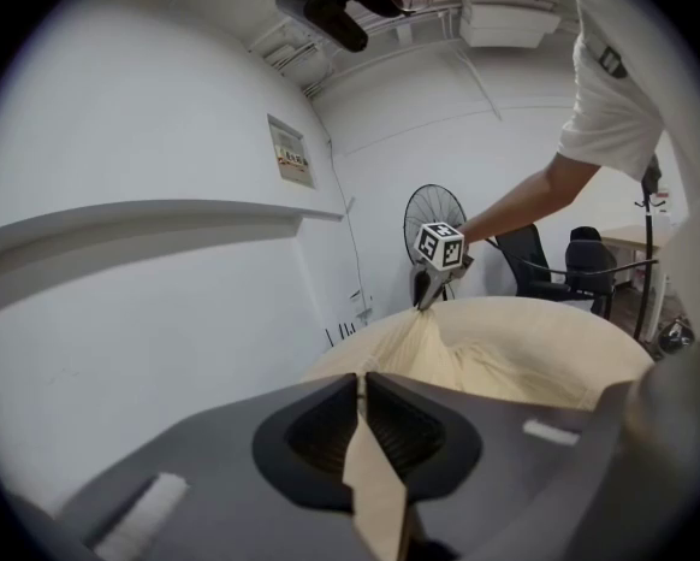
Nearer to camera: pixel x=475, y=187, or the pants at x=472, y=367? Answer: the pants at x=472, y=367
Nearer to camera: pixel x=405, y=255, or pixel x=321, y=276? Answer: pixel x=321, y=276
Guess how far pixel x=325, y=284 is from the lens. Answer in m. A rough figure will do. Answer: 1.4m
Not the pixel distance, the real one: how far is pixel x=417, y=149 from the pants at x=472, y=367 (m)? A rough figure will do. Answer: 1.8m
At what distance from the camera does pixel x=488, y=147 appear (m)? A rough figure will do. Answer: 1.2m
So how far is pixel x=405, y=255 from pixel x=488, y=147 (m)? A rough figure will do. Answer: 1.3m
I want to know how far pixel x=325, y=281 is from the camera. Answer in m. A rough figure will do. Answer: 1.4m
I need to know if pixel x=417, y=149 is closer than 0.6m to the camera. (Y/N) Answer: N
